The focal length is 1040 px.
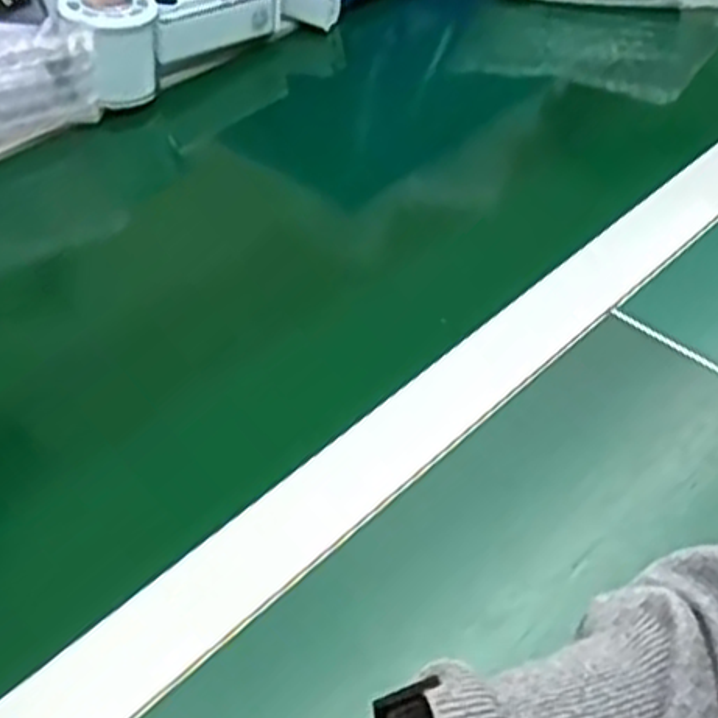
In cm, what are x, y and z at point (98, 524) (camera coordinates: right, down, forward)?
(-25.9, 16.6, 105.8)

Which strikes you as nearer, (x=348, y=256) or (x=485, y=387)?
(x=485, y=387)

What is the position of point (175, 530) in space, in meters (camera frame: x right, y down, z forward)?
(-0.186, 0.175, 1.072)

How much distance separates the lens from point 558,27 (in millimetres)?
803

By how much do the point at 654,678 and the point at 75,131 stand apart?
50.7cm

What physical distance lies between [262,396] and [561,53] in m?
0.443

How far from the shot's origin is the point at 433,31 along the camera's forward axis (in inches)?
32.82

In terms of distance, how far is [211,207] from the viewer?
960 millimetres

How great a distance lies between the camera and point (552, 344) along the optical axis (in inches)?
26.36

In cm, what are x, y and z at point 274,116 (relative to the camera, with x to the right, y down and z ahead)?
(-6.9, -20.2, 87.7)

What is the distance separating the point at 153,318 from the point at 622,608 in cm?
74.2

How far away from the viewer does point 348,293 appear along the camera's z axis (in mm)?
997

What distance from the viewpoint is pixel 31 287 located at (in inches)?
38.54

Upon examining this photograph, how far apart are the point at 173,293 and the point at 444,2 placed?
37.3 centimetres

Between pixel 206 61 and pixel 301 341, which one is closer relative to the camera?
pixel 206 61

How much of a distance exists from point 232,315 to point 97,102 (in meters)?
0.390

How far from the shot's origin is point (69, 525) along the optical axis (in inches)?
41.40

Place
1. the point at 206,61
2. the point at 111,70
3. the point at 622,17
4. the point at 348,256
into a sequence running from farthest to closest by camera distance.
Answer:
the point at 348,256 > the point at 622,17 > the point at 206,61 > the point at 111,70

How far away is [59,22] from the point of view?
0.631 m

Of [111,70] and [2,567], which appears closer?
[111,70]

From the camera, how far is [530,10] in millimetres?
802

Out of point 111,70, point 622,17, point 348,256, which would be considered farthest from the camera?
point 348,256

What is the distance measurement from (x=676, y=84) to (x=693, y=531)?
501 mm
